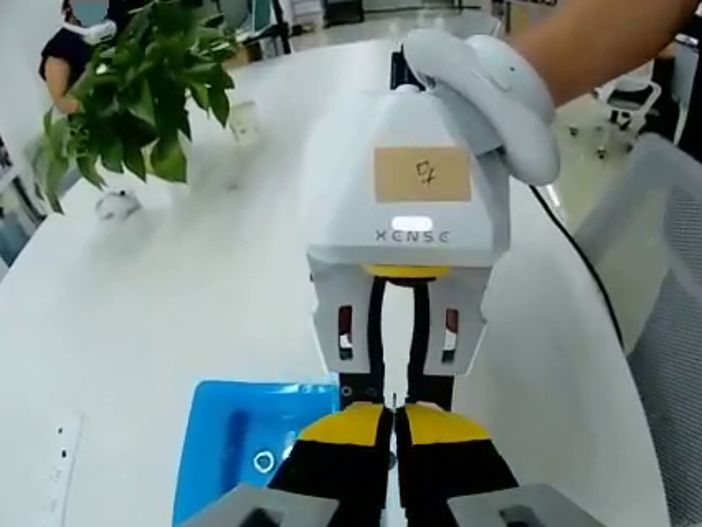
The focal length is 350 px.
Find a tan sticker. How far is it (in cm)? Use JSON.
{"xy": [410, 172], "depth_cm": 9.2}
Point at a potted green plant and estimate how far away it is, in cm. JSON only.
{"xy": [164, 60], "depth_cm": 37.6}
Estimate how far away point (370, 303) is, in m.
0.160
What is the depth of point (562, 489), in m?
0.193
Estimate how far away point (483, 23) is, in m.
0.862
